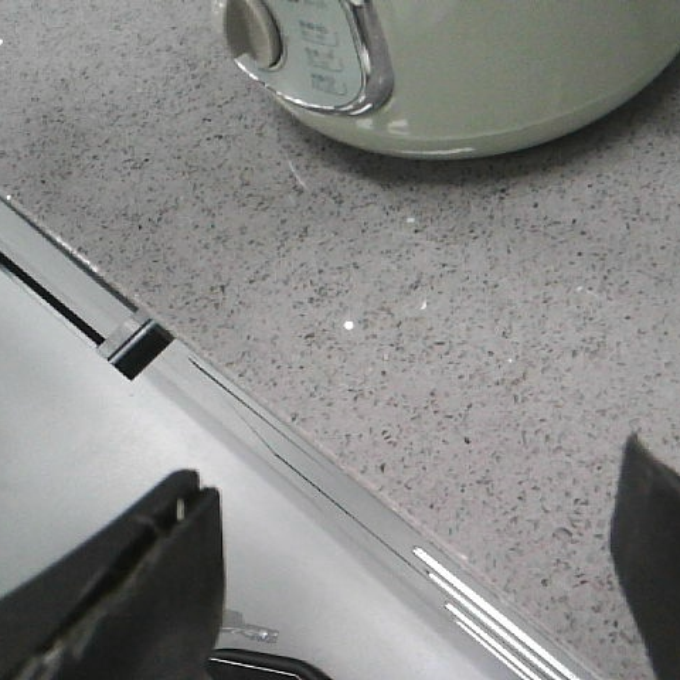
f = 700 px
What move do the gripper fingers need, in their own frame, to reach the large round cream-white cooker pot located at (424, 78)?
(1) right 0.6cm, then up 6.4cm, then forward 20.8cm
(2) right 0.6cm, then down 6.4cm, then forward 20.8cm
1
